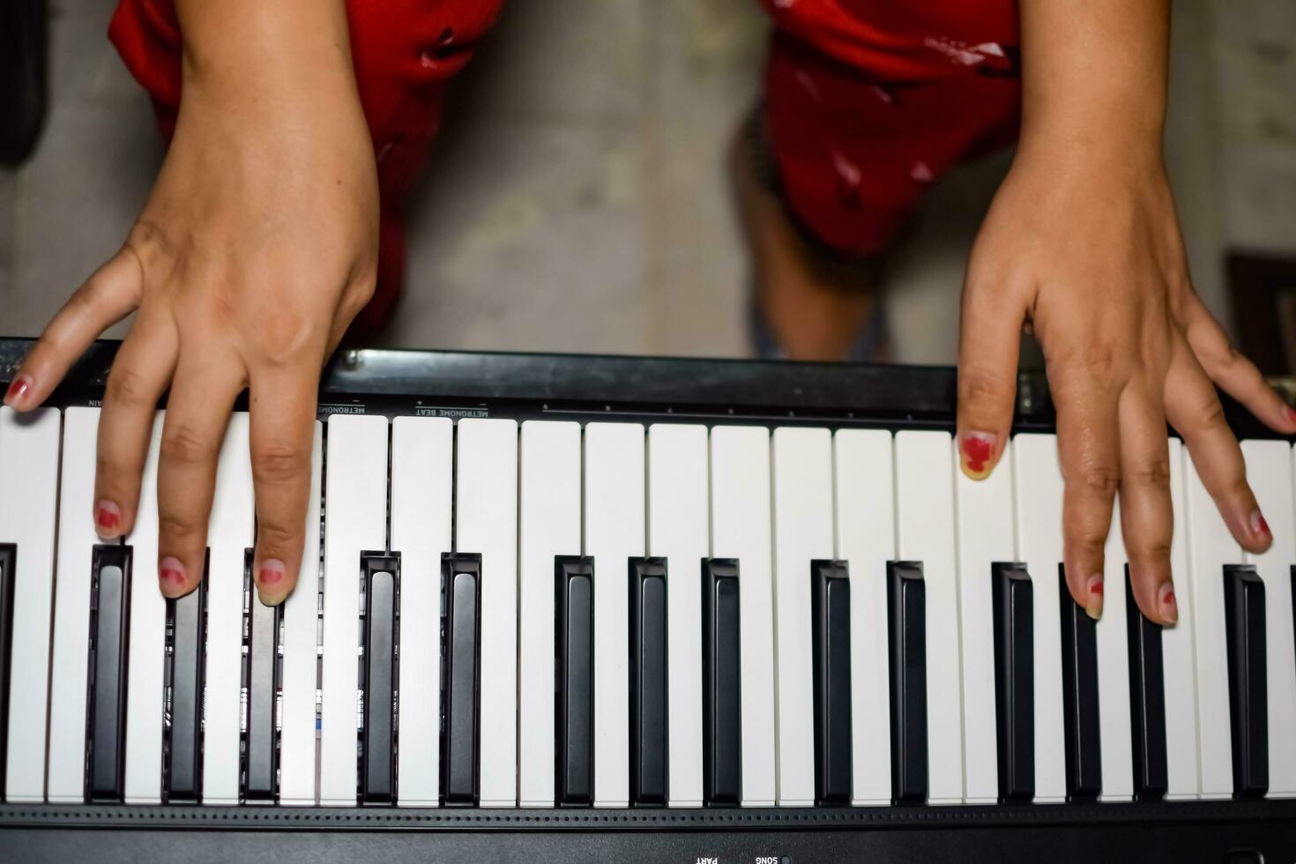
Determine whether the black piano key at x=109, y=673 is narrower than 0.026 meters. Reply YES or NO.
YES.
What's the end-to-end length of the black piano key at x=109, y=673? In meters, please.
0.088
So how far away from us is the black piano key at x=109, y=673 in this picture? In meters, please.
0.570
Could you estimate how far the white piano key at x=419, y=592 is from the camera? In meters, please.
0.585
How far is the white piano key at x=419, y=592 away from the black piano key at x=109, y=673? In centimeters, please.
10.9
